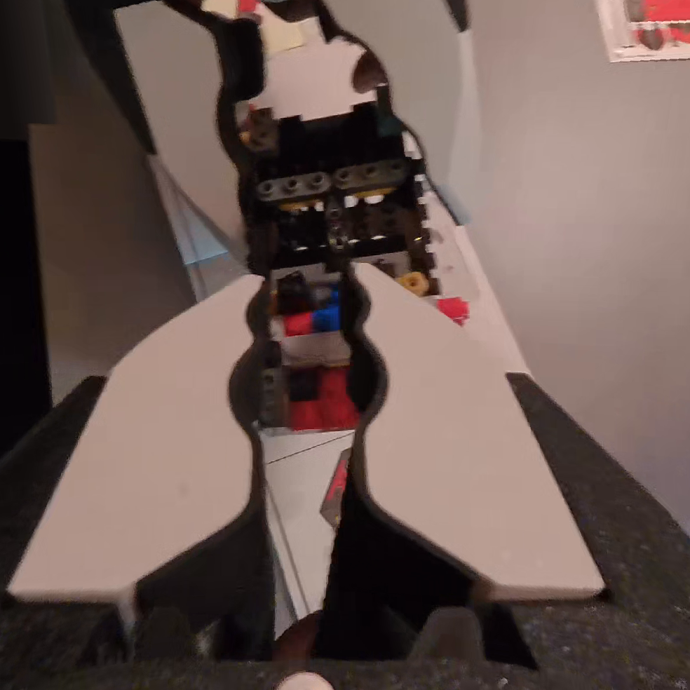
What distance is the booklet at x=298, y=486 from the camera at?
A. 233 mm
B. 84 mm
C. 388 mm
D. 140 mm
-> A.
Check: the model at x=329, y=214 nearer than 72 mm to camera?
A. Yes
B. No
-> B.
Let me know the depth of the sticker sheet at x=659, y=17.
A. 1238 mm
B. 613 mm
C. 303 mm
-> C.
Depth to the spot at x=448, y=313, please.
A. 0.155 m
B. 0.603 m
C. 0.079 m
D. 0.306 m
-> A.
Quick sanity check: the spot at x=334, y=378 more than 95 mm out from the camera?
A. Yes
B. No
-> A.
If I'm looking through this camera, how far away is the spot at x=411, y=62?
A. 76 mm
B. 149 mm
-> B.
